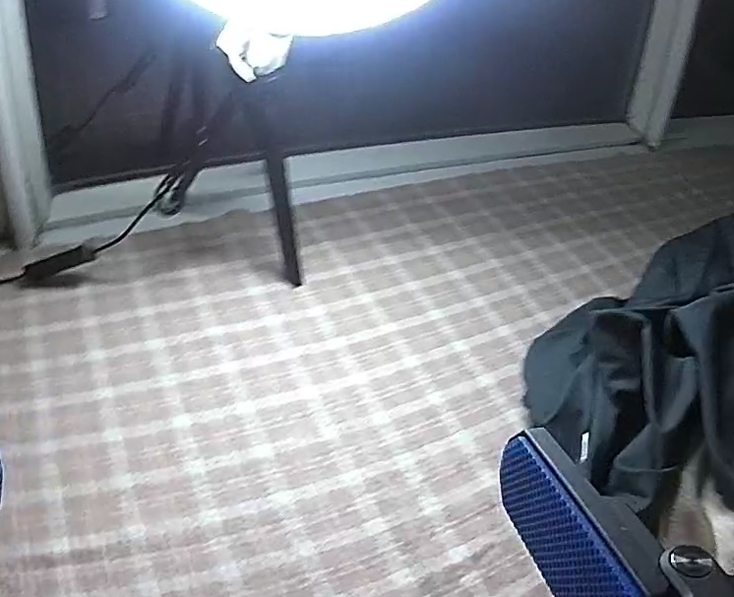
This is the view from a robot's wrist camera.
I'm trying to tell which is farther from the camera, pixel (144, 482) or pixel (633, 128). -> pixel (633, 128)
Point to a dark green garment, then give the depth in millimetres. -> (722, 367), 351 mm
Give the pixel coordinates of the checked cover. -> (240, 376)
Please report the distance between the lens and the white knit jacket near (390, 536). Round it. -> not visible
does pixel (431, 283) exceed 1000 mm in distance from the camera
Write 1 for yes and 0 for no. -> 0
